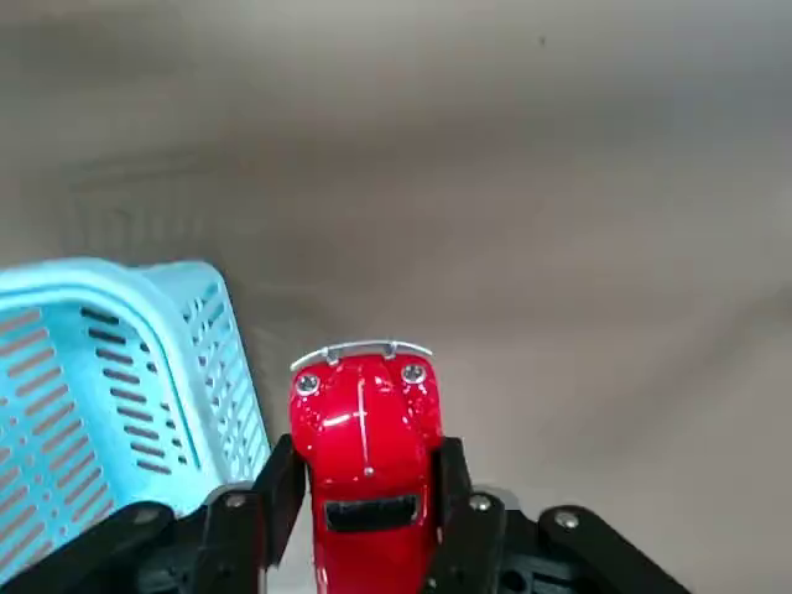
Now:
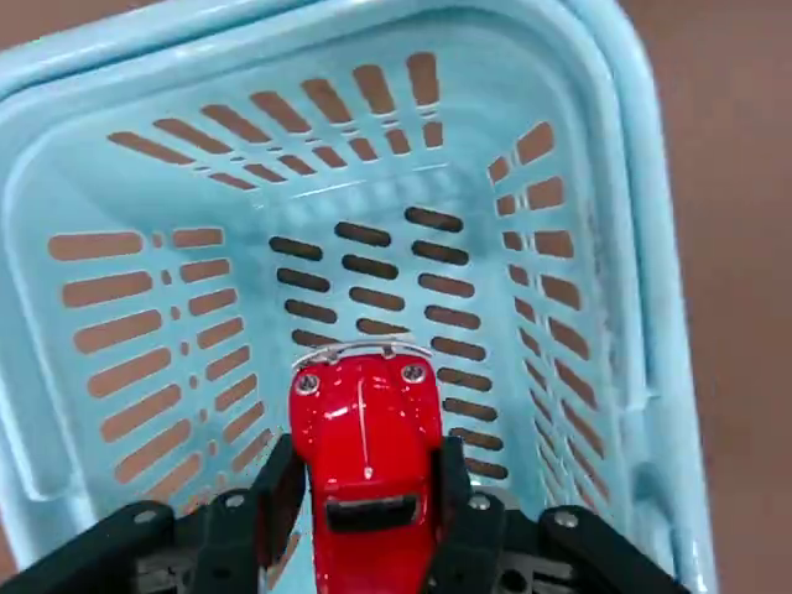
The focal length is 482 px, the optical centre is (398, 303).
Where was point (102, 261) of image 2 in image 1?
out of view
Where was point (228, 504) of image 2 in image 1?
on the gripper
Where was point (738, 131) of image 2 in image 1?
[385, 258]
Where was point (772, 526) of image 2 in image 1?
hidden
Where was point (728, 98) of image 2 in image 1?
[378, 237]
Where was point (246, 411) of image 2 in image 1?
[64, 428]
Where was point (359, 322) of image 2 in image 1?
[148, 365]
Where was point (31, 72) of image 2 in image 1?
out of view
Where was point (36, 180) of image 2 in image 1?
out of view
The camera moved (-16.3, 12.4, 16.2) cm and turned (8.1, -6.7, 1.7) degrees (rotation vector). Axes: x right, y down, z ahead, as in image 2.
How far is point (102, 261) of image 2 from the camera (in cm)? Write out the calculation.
In image 1: out of view, so can't triangulate
Depth ≈ 20.7 cm
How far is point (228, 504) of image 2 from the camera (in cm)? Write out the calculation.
In image 1: it moves with the camera, so can't triangulate
Depth ≈ 10.6 cm
